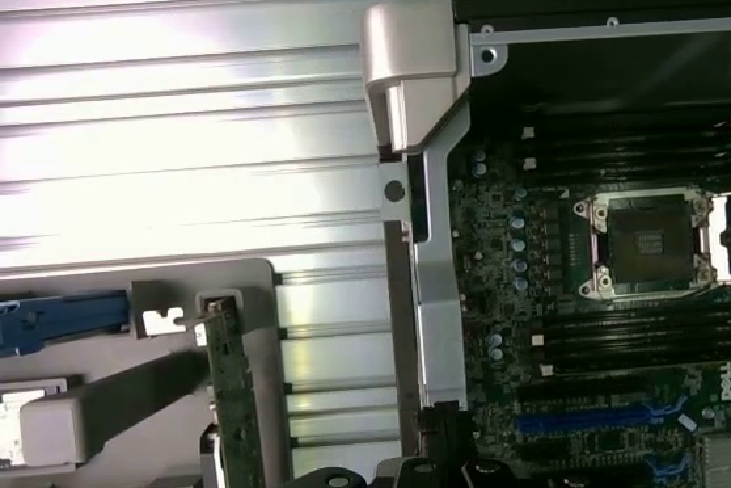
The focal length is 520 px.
The square chip at (651,235) is roughly 5.8 cm across.
